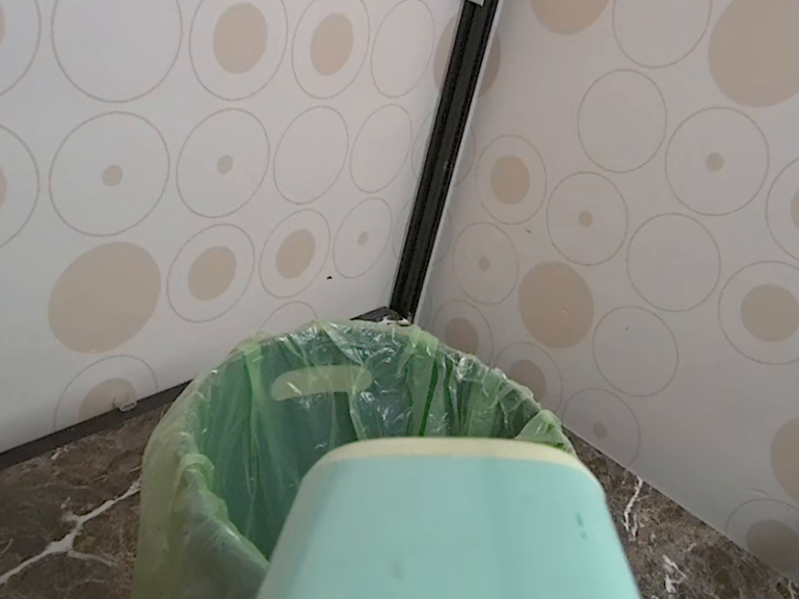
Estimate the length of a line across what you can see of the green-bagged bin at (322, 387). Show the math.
Actual span: about 20.1 cm
Opposite edges: (136, 562), (474, 358)
Apparent span = sqrt((474 - 136)^2 + (562 - 358)^2) = 395 px
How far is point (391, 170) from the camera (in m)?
0.88
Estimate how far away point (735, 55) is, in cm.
69.5
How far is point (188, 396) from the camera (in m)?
0.32
